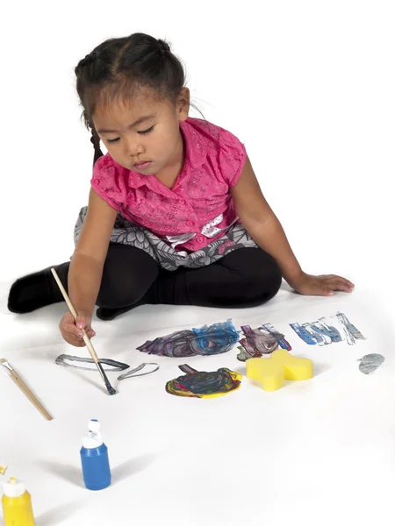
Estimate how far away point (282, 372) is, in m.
1.765
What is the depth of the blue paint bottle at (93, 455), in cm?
138.5
